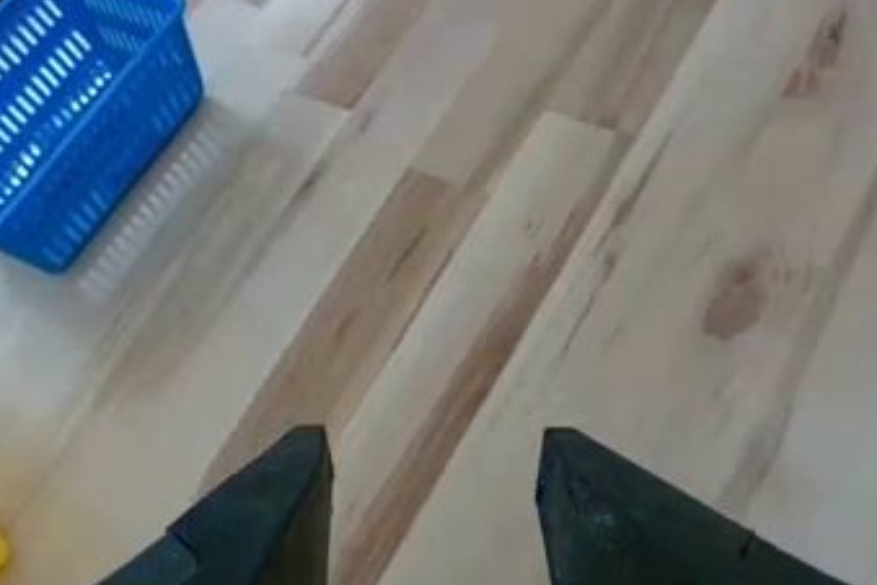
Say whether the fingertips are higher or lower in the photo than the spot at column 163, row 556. higher
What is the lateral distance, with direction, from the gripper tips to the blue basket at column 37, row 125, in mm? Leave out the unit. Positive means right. -196
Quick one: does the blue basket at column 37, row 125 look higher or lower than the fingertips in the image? higher
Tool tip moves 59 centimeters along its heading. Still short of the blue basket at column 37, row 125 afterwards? no
